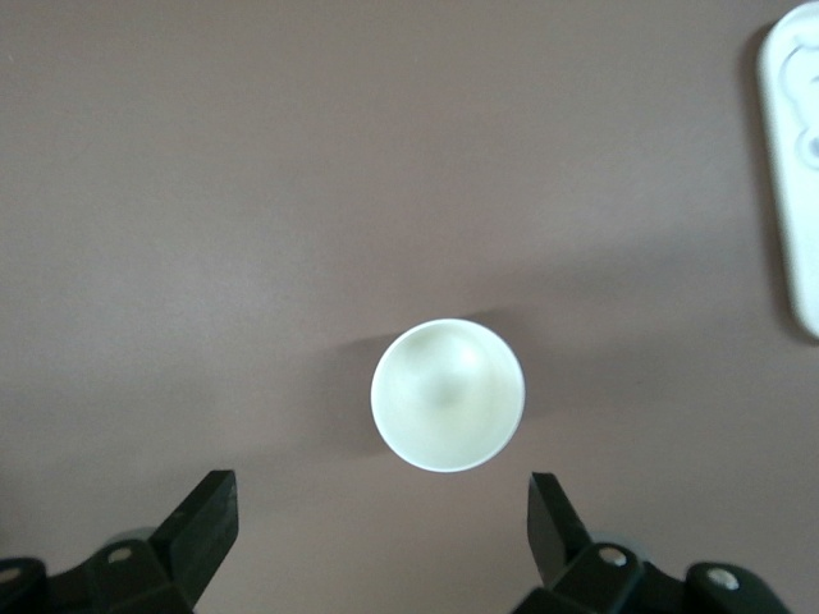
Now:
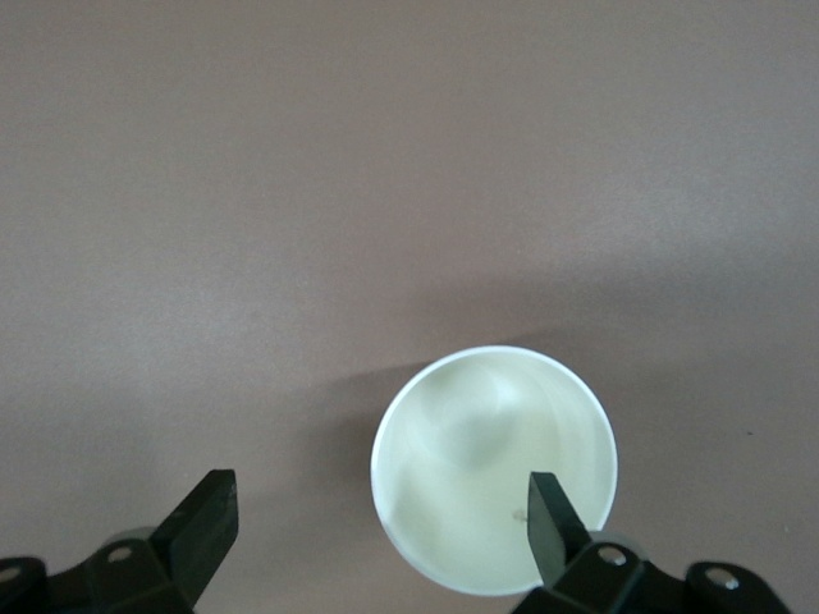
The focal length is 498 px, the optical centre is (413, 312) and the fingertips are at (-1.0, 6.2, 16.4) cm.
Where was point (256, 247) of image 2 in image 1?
[285, 248]
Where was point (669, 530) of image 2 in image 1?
[579, 452]
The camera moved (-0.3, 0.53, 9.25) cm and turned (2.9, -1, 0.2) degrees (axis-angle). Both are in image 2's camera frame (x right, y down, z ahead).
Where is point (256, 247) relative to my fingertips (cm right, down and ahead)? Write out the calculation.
Match in image 1: (285, 248)
Lens distortion: small
Corrected for the turn = (285, 248) rotated by (-2.9, 1, -0.2) degrees = (295, 274)
Disparity in x = 295 − 256 = 39 px
Pixels from centre = 295 − 413 = -118 px
Depth = (focal length × move right − pixels from centre × move ahead) / disparity = (498 × (-0.3) − (-118) × 9.25) / 39 = (-149.4 − (-1091.5)) / 39 = 942.1 / 39 = 24.2 cm
Right of the camera = (x − centre x) × depth / focal length = (256 − 413) × 24.2 / 498 = -7.6 cm
Down from the camera = (y − centre y) × depth / focal length = (247 − 312) × 24.2 / 498 = -3.2 cm
Offset = (right, down, depth) − fingertips = (-7.6, -3.2, 24.2) − (-1.0, 6.2, 16.4) = (-6.6, -9.4, 7.8) cm
Would the fingertips close on that exact spot? no
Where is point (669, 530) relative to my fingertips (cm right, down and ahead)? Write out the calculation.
Match in image 1: (579, 452)
Lens distortion: small
Corrected for the turn = (579, 452) rotated by (-2.9, 1, -0.2) degrees = (592, 480)
Disparity in x = 592 − 669 = -77 px
Pixels from centre = 592 − 413 = 179 px
Depth = (focal length × move right − pixels from centre × move ahead) / disparity = (498 × (-0.3) − 179 × 9.25) / (-77) = (-149.4 − 1655.75) / (-77) = -1805.15 / (-77) = 23.4 cm
Right of the camera ≈ 12.2 cm
Down from the camera ≈ 10.4 cm
Offset = (right, down, depth) − fingertips = (12.2, 10.4, 23.4) − (-1.0, 6.2, 16.4) = (13.2, 4.2, 7.0) cm
Would the fingertips close on that exact spot? no
